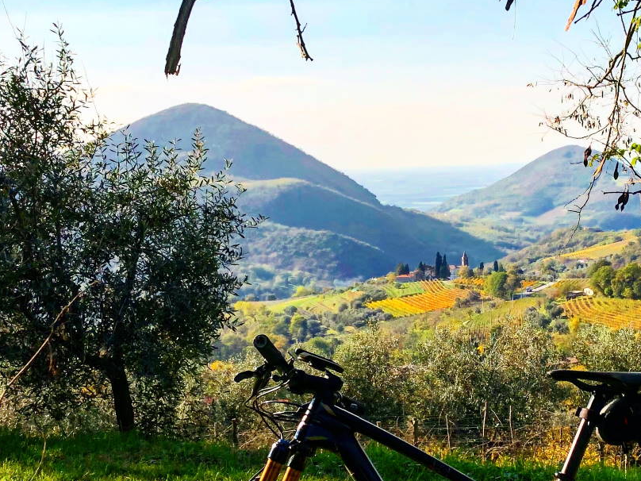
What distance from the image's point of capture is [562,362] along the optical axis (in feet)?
121

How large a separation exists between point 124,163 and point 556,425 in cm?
1403

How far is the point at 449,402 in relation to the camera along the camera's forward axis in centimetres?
3319

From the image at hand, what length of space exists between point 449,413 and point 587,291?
40445 millimetres

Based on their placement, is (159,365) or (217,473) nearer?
(217,473)

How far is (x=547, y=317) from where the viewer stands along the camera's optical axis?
6292 centimetres

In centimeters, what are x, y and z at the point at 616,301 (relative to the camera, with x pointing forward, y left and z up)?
(7028, -2436, -499)

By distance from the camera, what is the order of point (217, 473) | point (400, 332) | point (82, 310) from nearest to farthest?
point (217, 473), point (82, 310), point (400, 332)

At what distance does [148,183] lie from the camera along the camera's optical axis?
15892 mm

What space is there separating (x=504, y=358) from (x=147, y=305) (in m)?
23.9

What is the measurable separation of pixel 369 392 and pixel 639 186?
26.3 m

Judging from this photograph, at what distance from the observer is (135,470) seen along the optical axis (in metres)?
7.89

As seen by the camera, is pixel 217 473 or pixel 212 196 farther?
pixel 212 196

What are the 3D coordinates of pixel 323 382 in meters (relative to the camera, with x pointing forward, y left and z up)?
(2.55, -0.02, -0.40)

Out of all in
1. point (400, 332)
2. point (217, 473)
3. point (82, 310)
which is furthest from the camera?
point (400, 332)

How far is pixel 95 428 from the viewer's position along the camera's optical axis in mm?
15743

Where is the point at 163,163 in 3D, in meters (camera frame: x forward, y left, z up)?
(16.74, 2.69, 1.33)

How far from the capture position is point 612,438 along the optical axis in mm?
2436

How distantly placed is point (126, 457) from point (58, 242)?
24.0ft

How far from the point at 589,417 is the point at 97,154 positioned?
14406 mm

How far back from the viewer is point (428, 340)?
125 ft

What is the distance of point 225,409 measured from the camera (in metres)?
25.8
